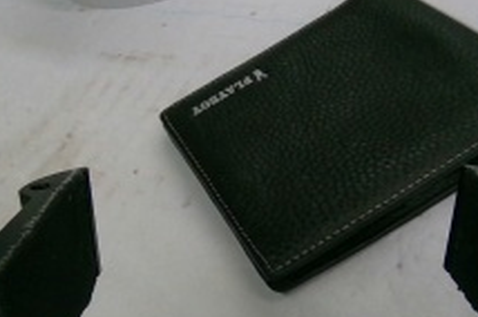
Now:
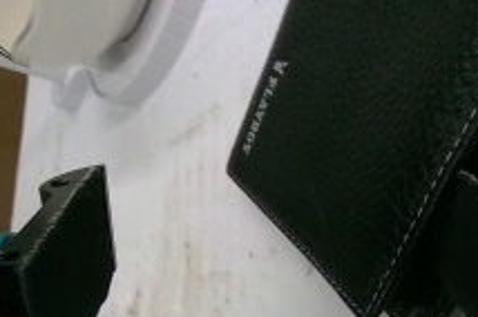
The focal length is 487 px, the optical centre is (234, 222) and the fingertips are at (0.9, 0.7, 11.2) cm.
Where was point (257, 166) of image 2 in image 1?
[201, 127]
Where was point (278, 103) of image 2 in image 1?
[244, 96]
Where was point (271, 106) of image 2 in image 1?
[237, 94]
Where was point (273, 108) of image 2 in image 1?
[238, 97]
